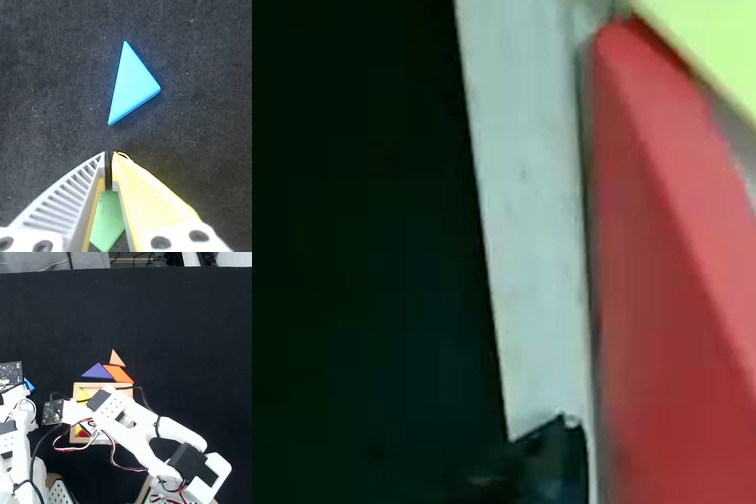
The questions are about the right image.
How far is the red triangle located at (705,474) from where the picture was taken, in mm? roughly 114 mm
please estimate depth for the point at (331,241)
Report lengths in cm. roughly 12.9 cm
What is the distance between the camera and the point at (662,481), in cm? roughly 12.0 cm
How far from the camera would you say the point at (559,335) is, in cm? roughly 12.4 cm
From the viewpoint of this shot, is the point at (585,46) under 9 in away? yes
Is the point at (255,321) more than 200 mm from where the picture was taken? no
